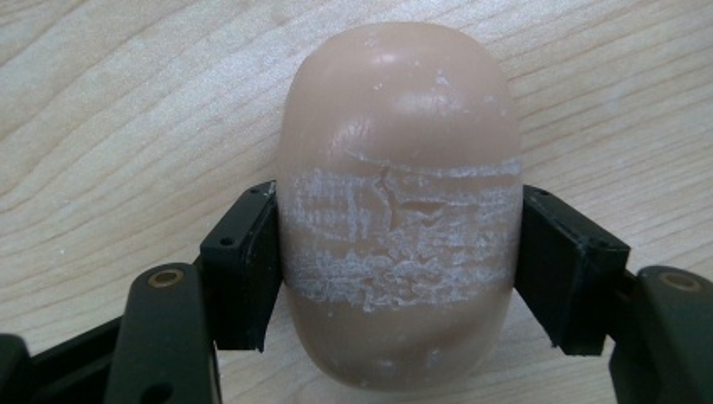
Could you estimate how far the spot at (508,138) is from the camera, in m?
About 0.070 metres.

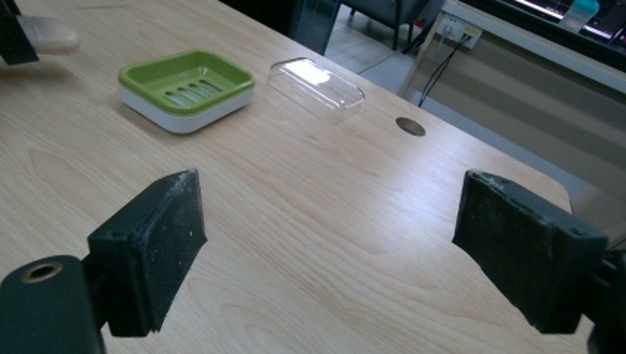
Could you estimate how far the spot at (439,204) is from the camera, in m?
About 0.361 metres.

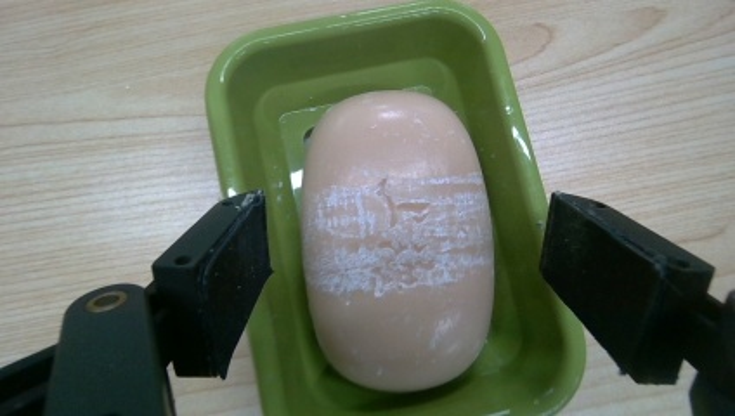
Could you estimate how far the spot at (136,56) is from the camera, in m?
About 0.147 metres.

